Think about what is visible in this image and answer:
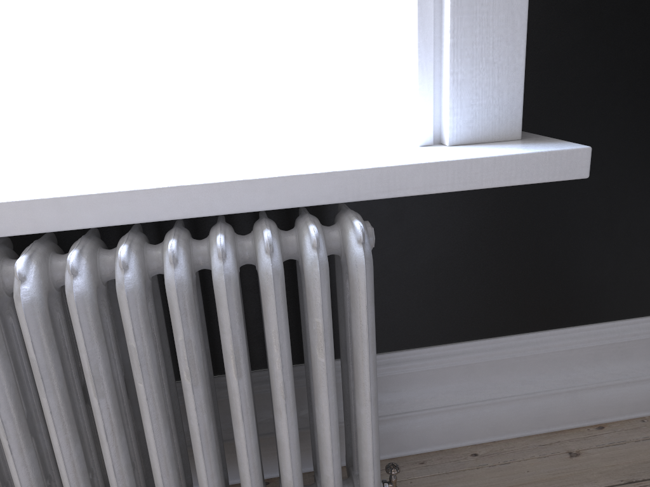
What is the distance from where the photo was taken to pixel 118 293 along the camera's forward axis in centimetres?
101

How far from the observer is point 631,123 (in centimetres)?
148

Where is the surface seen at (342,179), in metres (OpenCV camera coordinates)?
(0.03, -0.15, 1.10)

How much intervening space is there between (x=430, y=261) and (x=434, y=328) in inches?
7.9

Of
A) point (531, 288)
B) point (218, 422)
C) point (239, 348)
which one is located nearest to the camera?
point (239, 348)

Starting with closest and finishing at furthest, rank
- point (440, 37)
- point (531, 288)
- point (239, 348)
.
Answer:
point (239, 348), point (440, 37), point (531, 288)

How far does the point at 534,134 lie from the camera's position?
1371 millimetres

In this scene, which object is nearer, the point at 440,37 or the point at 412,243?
the point at 440,37

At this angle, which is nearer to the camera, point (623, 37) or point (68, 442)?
point (68, 442)

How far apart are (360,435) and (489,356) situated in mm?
578

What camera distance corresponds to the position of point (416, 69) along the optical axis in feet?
4.07

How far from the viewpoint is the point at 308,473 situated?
63.3 inches

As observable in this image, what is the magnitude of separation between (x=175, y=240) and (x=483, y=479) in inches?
42.7

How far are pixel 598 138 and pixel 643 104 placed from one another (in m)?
0.14

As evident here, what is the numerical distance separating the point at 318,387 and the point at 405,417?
575mm

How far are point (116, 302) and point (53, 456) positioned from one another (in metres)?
0.36

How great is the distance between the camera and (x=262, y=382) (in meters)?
1.53

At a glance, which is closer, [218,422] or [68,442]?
[68,442]

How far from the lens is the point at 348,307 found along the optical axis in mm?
1208

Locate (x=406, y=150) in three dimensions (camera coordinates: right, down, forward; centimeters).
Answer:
(18, -23, 126)

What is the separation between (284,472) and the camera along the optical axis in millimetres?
1194

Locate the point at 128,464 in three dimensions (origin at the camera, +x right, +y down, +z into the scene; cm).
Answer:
(-40, 43, 114)

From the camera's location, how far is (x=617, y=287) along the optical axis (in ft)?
5.38
